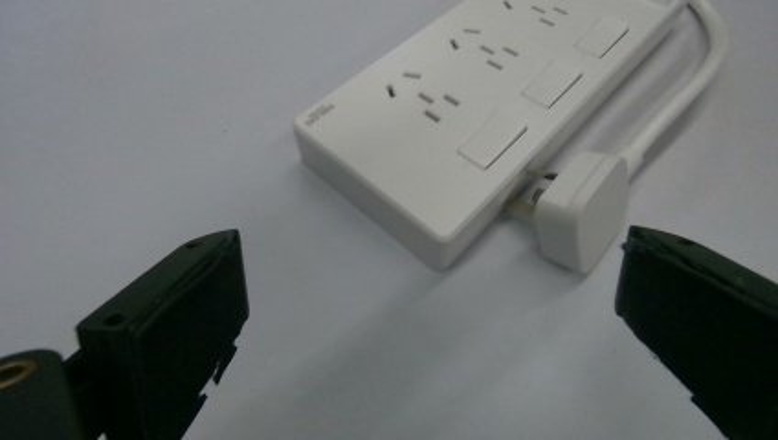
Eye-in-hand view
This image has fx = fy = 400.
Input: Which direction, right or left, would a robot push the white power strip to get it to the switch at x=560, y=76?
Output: right
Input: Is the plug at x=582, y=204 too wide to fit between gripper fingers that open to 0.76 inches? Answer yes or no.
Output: Yes.
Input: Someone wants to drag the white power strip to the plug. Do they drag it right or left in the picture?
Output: right
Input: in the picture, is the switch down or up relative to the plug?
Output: up
